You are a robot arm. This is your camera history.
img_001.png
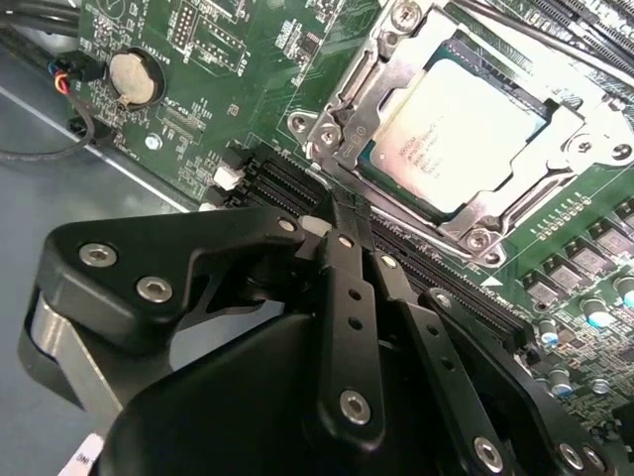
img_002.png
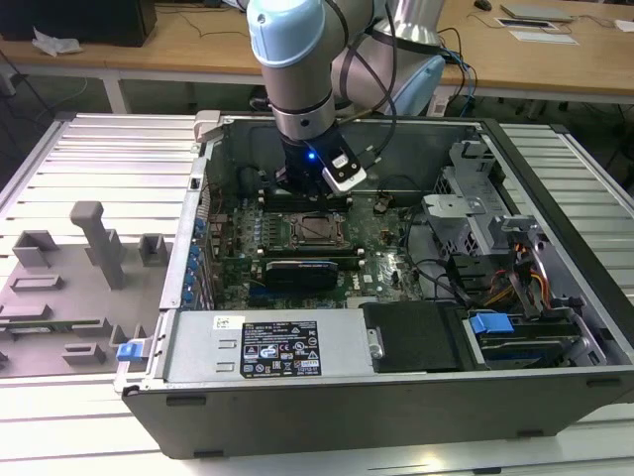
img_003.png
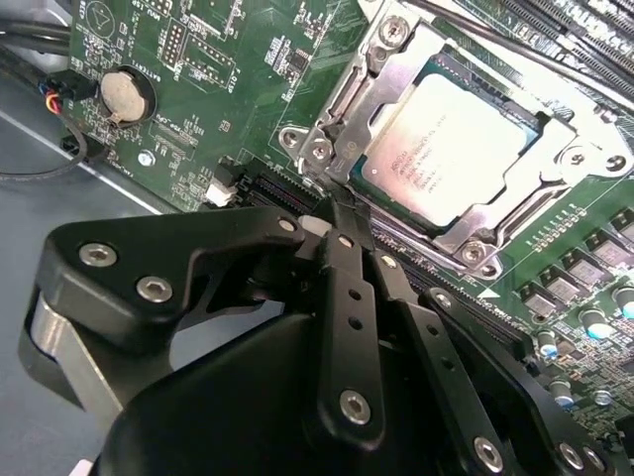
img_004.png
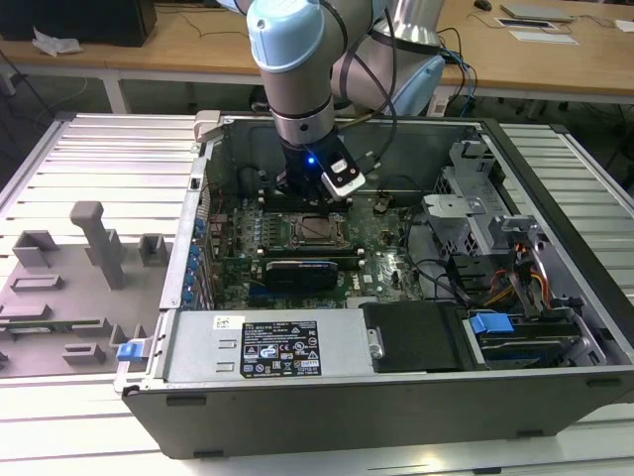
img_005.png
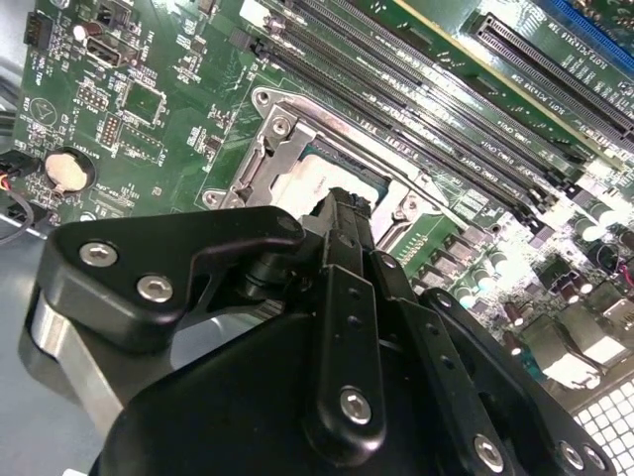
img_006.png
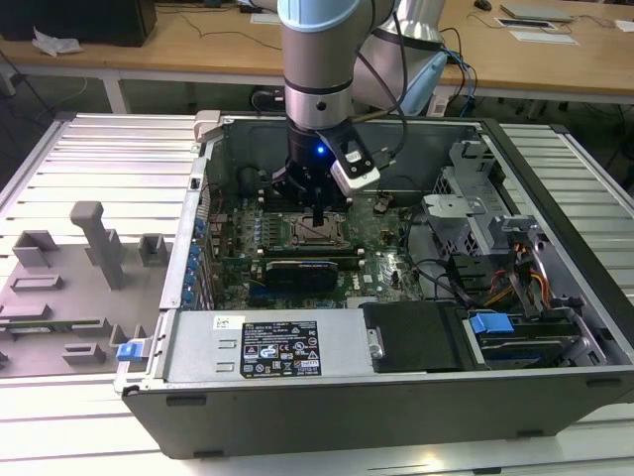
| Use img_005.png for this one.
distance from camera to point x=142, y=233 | 0.080 m |
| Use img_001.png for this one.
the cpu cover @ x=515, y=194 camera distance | 0.137 m |
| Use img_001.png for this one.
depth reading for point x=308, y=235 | 0.121 m |
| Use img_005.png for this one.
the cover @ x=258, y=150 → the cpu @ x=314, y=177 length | 0.027 m |
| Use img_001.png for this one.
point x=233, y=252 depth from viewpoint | 0.093 m |
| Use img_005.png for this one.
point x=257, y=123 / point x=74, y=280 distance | 0.124 m |
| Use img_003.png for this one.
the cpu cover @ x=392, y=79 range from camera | 0.124 m |
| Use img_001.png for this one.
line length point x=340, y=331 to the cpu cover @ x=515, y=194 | 0.095 m |
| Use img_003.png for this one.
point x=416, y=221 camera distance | 0.150 m |
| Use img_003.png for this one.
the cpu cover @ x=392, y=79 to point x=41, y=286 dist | 0.108 m |
